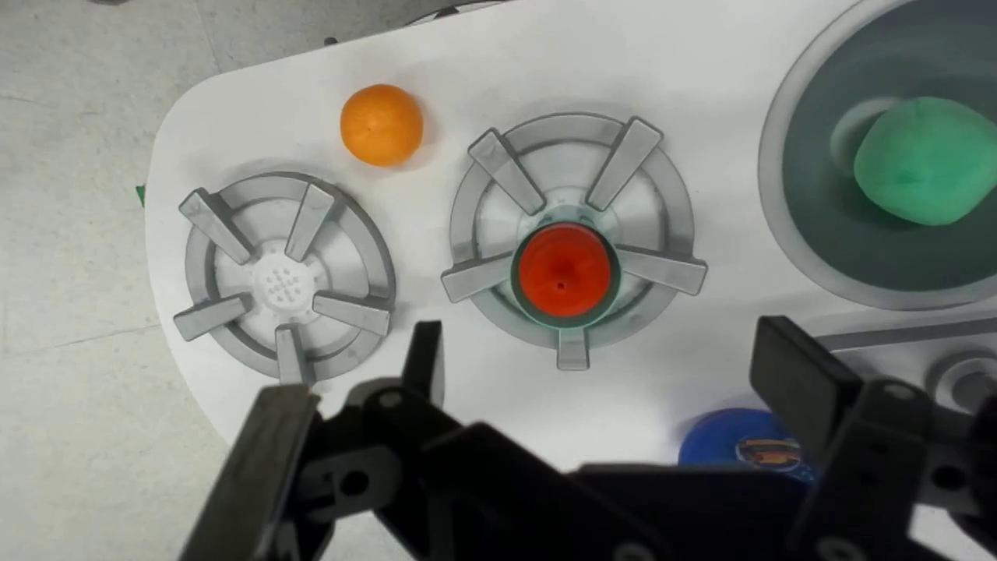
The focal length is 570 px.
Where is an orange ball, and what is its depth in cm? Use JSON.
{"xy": [381, 125], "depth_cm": 28.3}
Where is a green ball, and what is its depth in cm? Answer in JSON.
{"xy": [928, 160], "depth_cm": 28.2}
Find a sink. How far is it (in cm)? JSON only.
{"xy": [779, 226], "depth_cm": 29.6}
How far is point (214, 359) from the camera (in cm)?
37.8
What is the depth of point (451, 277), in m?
0.310
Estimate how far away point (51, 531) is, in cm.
110.1
